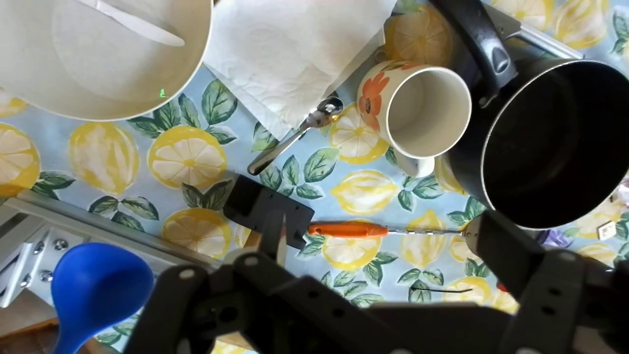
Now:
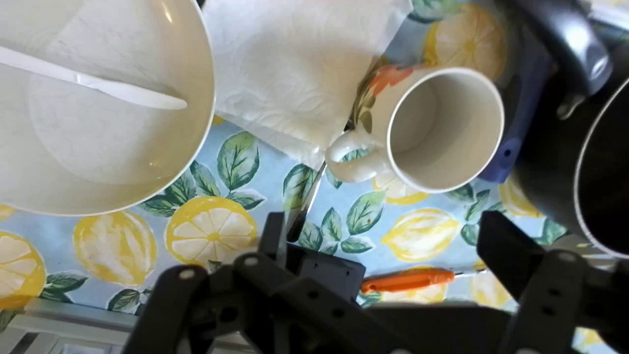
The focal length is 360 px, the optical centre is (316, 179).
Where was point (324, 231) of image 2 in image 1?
[284, 174]
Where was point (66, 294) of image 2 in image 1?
[54, 191]
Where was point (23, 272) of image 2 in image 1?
[20, 165]
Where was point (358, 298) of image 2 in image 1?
[305, 237]
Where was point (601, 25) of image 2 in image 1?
[527, 43]
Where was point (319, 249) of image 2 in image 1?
[278, 189]
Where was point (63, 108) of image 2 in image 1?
[80, 28]
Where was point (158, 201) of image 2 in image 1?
[147, 123]
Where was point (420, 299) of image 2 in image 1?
[358, 248]
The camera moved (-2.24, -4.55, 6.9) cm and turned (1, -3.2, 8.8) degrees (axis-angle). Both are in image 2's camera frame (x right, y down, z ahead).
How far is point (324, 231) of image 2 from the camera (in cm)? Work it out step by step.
In image 1: (284, 174)
Lens distortion: small
Without the rotation = (284, 174) rotated by (-1, 3.2, -8.8) degrees = (304, 184)
Shift in y = 184 − 231 = -47 px
Pixels from centre = 184 − 179 = 5 px
Depth = (focal length × move down − pixels from centre × move ahead) ÷ shift = (360 × (-4.55) − 5 × 6.9) ÷ (-47) = (-1638 − 34.5) ÷ (-47) = -1672.5 ÷ (-47) = 35.6 cm
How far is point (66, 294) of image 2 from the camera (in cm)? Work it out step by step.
In image 1: (54, 191)
Lens distortion: small
Without the rotation = (54, 191) rotated by (-1, 3.2, -8.8) degrees = (88, 234)
Shift in y = 234 − 294 = -60 px
Pixels from centre = 234 − 179 = 55 px
Depth = (focal length × move down − pixels from centre × move ahead) ÷ shift = (360 × (-4.55) − 55 × 6.9) ÷ (-60) = (-1638 − 379.5) ÷ (-60) = -2017.5 ÷ (-60) = 33.6 cm
